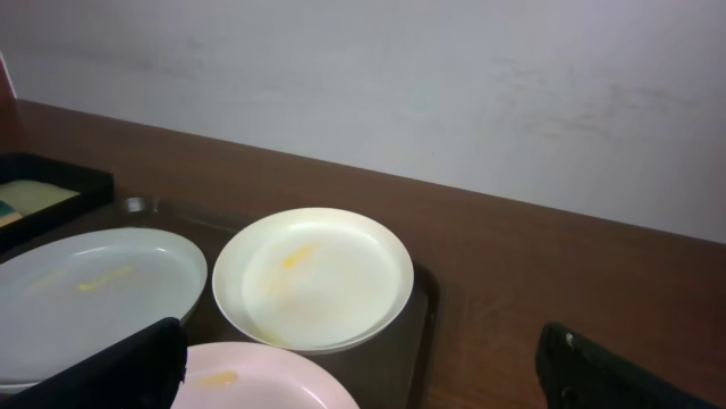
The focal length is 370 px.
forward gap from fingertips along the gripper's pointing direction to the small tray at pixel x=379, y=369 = 13.9 centimeters
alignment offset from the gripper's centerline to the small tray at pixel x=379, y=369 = right: 1.5 centimeters, then down: 17.1 centimeters
